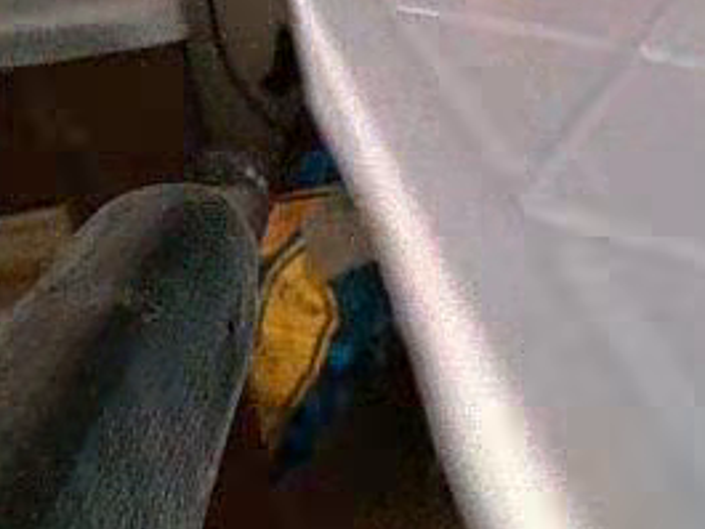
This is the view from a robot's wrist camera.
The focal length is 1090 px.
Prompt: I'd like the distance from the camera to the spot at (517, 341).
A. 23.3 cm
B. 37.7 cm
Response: A. 23.3 cm

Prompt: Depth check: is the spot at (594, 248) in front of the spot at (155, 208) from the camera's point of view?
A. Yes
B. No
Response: B. No

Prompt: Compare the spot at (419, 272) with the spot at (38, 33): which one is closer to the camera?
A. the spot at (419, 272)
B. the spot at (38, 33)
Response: A. the spot at (419, 272)

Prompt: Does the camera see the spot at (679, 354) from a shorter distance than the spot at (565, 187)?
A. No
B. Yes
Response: B. Yes

